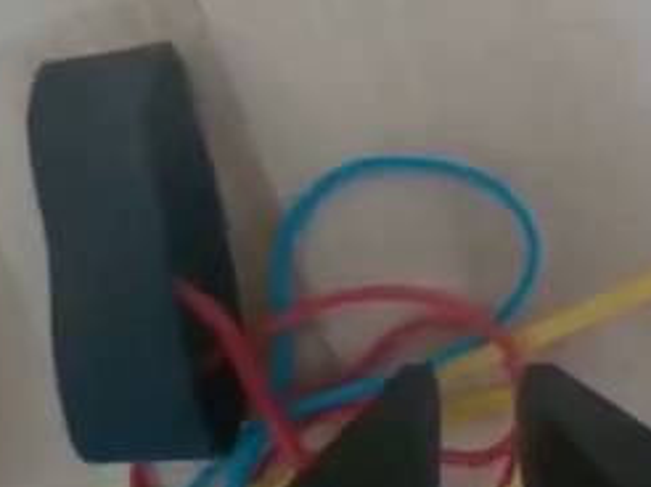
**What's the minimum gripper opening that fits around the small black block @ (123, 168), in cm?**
Looks like 2.5 centimetres.

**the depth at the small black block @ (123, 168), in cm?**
Looks like 12.0 centimetres.

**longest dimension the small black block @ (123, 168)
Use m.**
Approximately 0.059 metres.

